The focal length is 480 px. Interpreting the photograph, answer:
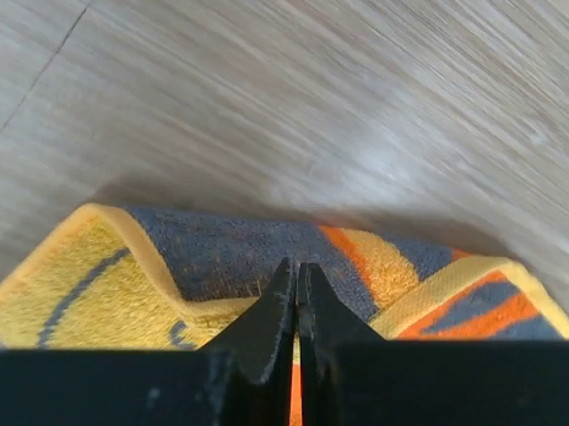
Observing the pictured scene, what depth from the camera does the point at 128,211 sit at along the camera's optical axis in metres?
0.168

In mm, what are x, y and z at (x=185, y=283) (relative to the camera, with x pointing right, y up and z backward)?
(-34, -25, -170)

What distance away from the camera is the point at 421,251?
188mm

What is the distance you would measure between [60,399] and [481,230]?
0.186 meters

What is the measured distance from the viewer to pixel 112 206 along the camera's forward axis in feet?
0.562

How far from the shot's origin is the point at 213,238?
174 mm

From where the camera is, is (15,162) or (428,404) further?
(15,162)

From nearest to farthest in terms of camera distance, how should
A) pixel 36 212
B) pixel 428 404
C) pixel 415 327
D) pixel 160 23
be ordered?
1. pixel 428 404
2. pixel 160 23
3. pixel 36 212
4. pixel 415 327

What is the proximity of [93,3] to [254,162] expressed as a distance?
0.224 feet

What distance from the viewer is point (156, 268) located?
164mm

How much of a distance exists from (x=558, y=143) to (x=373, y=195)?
2.93 inches

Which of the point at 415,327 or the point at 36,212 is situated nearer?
the point at 36,212

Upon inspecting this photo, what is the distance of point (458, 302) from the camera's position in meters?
0.192

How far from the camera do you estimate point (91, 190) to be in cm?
16.8

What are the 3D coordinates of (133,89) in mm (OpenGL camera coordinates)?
(-48, 39, -154)

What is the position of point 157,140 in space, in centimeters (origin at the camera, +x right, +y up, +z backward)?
(-4.2, 2.4, -16.3)

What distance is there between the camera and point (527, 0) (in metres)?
0.153

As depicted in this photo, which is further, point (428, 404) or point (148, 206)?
point (148, 206)

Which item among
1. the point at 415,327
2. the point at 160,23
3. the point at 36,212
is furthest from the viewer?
the point at 415,327

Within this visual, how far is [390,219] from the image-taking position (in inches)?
7.30

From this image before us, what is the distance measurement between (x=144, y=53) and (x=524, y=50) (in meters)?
0.127

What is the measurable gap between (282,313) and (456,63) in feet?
0.368
